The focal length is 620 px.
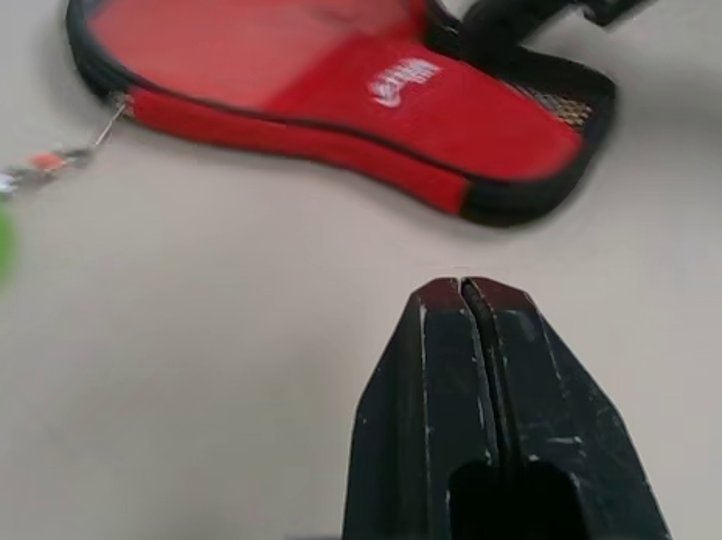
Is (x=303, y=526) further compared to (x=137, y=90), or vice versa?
(x=137, y=90)

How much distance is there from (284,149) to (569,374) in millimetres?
199

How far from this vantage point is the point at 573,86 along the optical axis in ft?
0.900

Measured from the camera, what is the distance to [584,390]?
68mm

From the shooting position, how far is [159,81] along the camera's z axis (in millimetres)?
276

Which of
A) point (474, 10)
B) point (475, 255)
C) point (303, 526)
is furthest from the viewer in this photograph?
point (474, 10)

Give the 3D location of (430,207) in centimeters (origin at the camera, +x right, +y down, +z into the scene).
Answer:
(2.7, -2.4, 23.5)

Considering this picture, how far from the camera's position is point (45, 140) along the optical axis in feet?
0.863

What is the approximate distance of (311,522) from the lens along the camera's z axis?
16.3cm

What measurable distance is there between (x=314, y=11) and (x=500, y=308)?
28.8 cm

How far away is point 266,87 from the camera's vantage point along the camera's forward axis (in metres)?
0.274

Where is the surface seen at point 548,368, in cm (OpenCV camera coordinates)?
(2.2, 1.1, 6.9)

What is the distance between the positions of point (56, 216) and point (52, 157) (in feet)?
0.117

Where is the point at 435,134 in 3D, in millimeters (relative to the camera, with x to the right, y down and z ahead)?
(29, -53, 235)

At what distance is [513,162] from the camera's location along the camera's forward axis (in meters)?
0.226

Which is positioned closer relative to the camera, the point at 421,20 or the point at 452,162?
the point at 452,162

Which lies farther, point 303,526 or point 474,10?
point 474,10

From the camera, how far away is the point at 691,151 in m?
0.261

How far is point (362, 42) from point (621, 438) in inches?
10.19

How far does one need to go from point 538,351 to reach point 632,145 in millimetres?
227

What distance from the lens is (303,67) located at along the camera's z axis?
28.4 centimetres

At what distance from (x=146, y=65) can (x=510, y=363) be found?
10.48 inches

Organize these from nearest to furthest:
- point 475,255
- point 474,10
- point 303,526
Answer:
1. point 303,526
2. point 475,255
3. point 474,10
